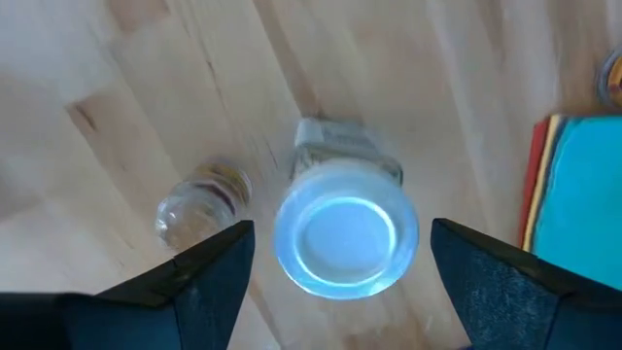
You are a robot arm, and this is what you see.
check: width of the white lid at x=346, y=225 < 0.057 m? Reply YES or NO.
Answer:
YES
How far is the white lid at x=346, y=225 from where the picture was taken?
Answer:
approx. 95 mm
